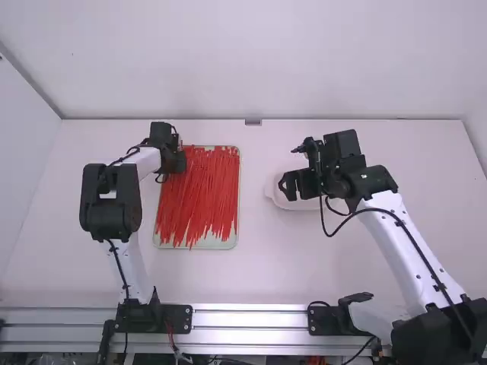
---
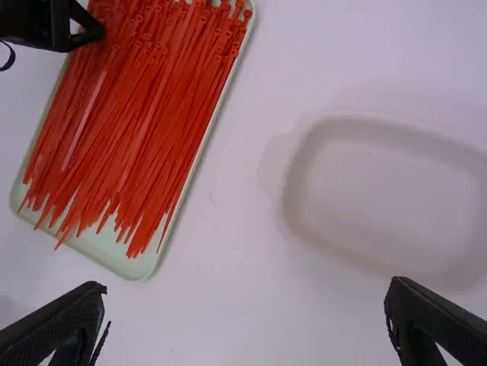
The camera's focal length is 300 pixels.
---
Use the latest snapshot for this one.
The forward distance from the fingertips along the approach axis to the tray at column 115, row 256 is 0.225 m.
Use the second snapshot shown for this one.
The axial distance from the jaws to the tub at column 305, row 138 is 0.211 m.
